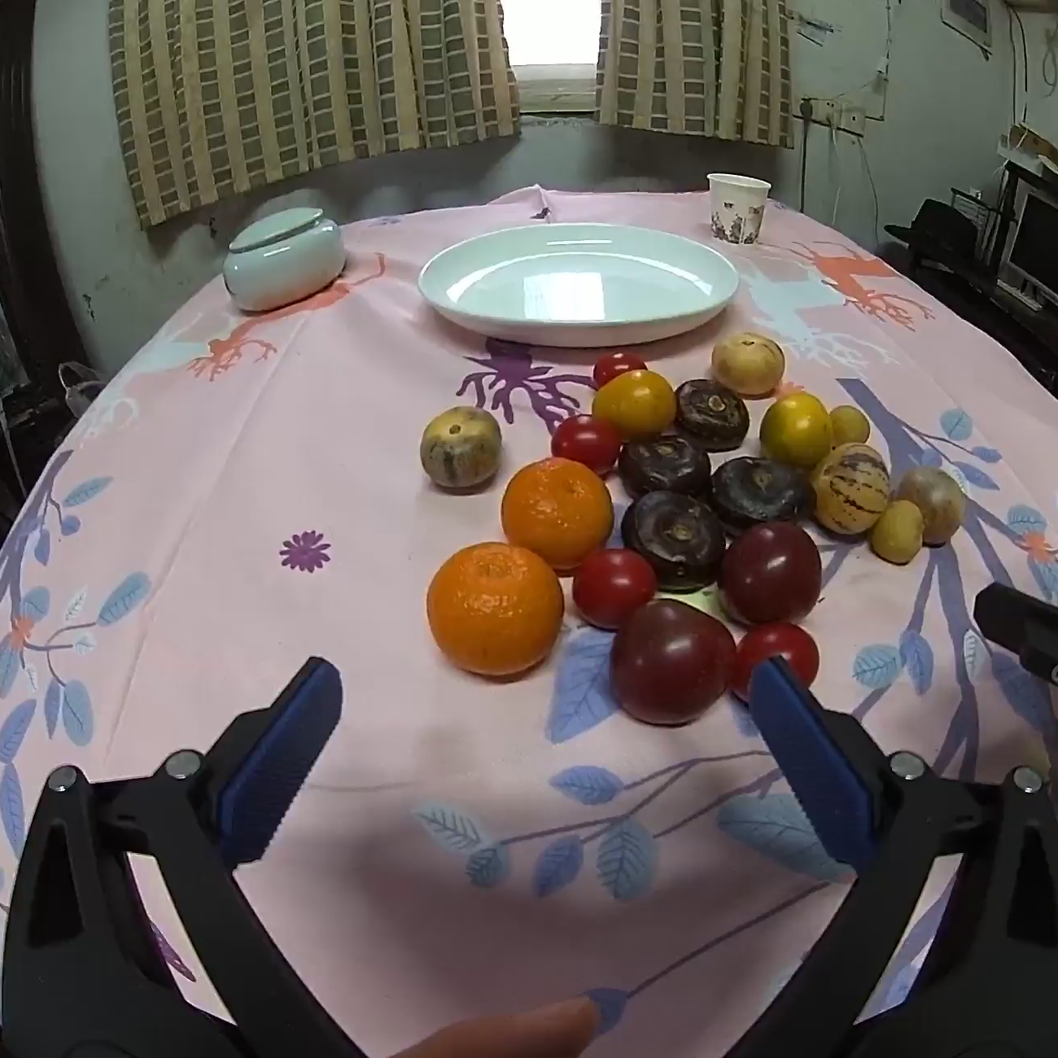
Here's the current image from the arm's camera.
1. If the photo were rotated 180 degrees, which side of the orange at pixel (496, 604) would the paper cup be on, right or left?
left
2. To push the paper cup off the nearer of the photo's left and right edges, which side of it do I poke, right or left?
left
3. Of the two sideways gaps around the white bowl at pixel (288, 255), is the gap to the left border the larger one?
no
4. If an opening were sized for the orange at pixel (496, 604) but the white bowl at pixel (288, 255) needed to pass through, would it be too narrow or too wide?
too narrow
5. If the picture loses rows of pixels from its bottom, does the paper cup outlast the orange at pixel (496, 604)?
yes
